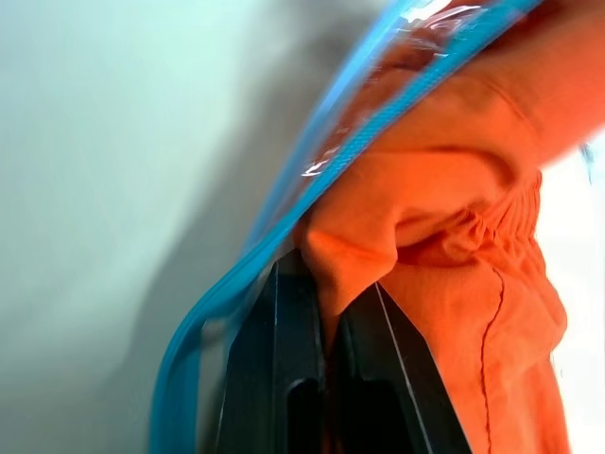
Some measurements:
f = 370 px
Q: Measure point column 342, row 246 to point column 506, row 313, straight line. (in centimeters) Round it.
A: 7
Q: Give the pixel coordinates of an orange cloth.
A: column 455, row 245
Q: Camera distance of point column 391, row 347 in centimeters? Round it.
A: 6
